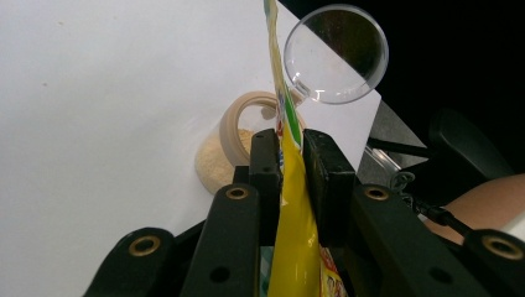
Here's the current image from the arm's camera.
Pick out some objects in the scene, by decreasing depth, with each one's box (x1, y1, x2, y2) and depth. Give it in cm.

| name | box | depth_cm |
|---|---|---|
| black chair | [368, 109, 515, 207] | 36.2 |
| clear round plastic lid | [284, 4, 389, 104] | 21.4 |
| beige tape roll | [219, 92, 306, 166] | 20.2 |

